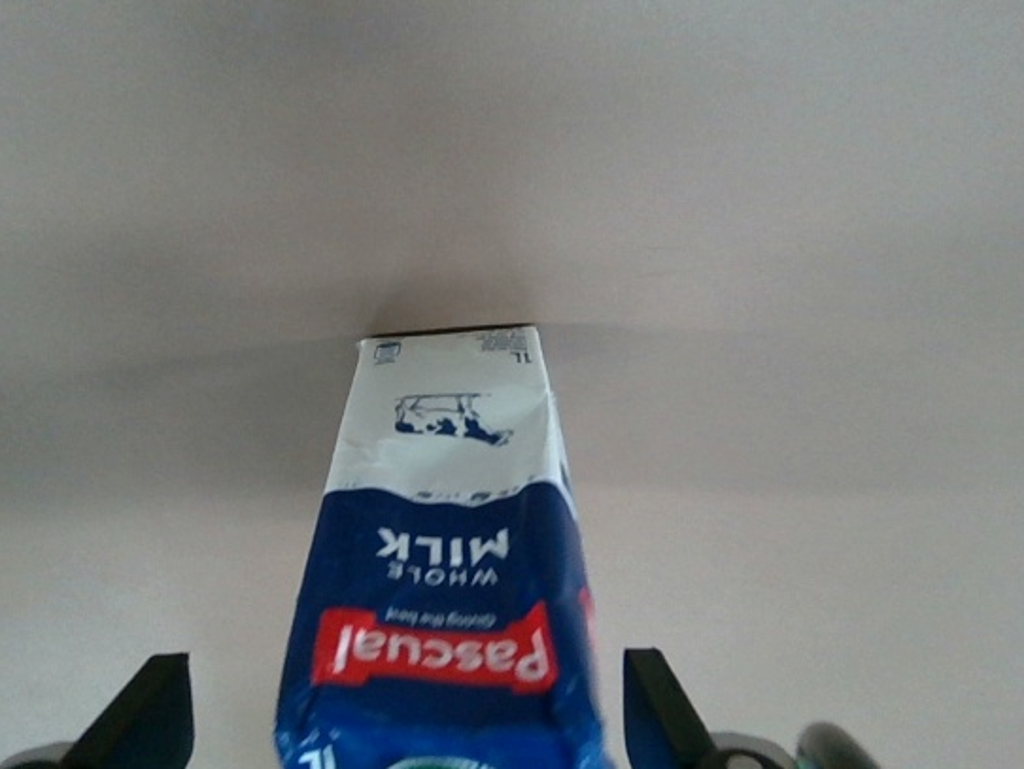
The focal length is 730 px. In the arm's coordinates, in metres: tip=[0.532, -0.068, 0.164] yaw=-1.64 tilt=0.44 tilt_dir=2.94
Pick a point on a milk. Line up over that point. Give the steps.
Milk: pixel (448, 565)
Spot straight below the gripper: (431, 472)
Offset right in the image ≈ 0.006 m
Offset up in the image ≈ -0.005 m
Image right, in the arm's axes = (cos(yaw), sin(yaw)) = (cos(-1.64), sin(-1.64)) = (-0.069, -0.998)
Image up, in the arm's axes = (-sin(yaw), cos(yaw)) = (0.998, -0.069)
Move = offset right × image right + offset up × image up = 0.006 × (-0.069, -0.998) + (-0.005) × (0.998, -0.069) = (-0.005, -0.006) m
Target = tip + move = (0.532, -0.068) + (-0.005, -0.006) = (0.527, -0.074) m
Length of the move = √((-0.005)² + (-0.006)²) = 0.008 m
Lined up before the move (within 0.02 m)? 0.008 < 0.02, so yes
